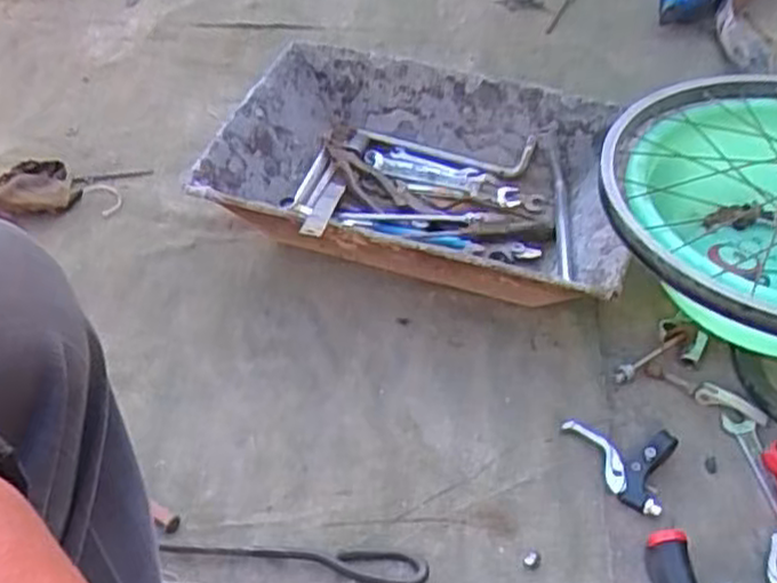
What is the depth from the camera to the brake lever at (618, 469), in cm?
77.8
